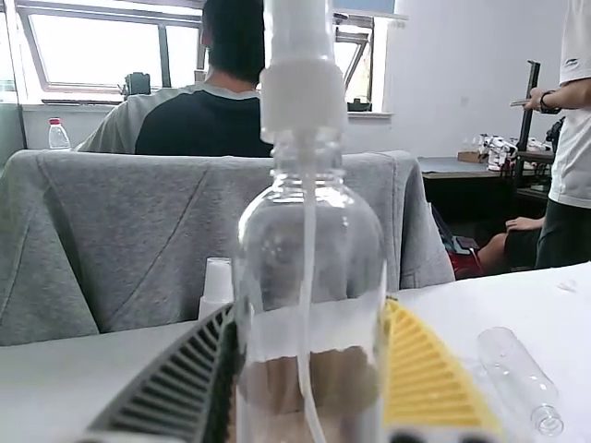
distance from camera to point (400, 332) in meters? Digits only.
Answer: 0.113
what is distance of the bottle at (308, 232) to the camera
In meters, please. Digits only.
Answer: 0.100
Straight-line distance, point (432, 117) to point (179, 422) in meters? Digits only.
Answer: 3.105
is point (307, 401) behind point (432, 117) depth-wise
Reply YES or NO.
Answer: NO
